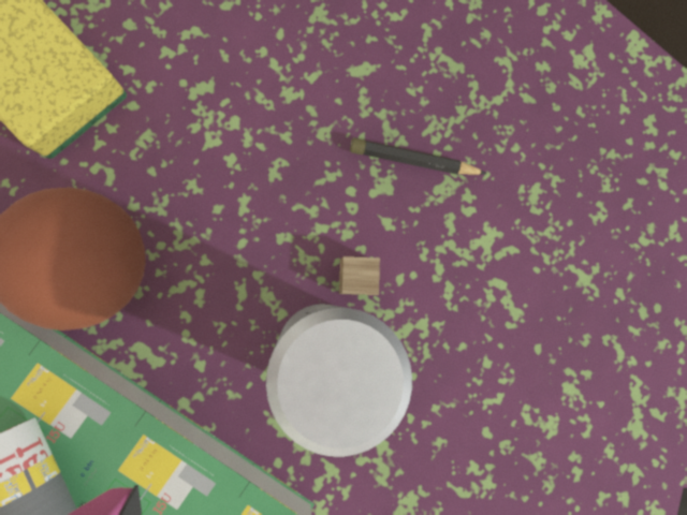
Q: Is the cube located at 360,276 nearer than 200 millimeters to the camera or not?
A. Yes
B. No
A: B
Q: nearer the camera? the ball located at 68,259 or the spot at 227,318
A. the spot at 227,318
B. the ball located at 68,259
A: B
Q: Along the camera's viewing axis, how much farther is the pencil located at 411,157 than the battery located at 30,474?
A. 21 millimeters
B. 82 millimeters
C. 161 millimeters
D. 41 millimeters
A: B
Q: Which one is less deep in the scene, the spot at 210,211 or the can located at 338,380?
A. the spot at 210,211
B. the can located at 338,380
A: B
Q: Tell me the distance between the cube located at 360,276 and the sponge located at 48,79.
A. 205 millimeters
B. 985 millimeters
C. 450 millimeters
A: A
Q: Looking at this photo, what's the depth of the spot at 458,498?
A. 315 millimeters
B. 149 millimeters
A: A
